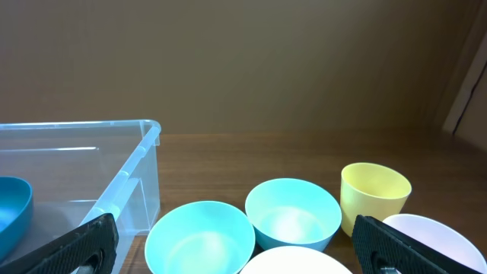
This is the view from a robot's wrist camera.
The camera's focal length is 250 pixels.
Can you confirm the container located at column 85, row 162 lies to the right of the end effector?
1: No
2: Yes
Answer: 1
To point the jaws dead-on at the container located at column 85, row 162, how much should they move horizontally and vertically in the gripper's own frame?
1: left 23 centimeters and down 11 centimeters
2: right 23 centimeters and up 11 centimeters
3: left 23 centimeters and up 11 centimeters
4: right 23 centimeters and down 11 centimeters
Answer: 1
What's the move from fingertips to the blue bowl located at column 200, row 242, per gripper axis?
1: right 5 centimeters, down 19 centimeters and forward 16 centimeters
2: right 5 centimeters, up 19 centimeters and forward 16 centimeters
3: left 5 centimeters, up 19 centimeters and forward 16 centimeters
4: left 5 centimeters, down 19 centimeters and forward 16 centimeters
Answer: 4
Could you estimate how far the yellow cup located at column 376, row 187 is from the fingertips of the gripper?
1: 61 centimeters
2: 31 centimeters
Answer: 2
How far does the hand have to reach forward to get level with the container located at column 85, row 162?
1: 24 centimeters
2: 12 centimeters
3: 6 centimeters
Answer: 1
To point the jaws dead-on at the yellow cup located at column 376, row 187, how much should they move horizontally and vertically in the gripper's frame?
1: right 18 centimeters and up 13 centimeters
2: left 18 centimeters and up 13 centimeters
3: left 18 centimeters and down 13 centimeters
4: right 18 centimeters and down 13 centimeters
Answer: 4
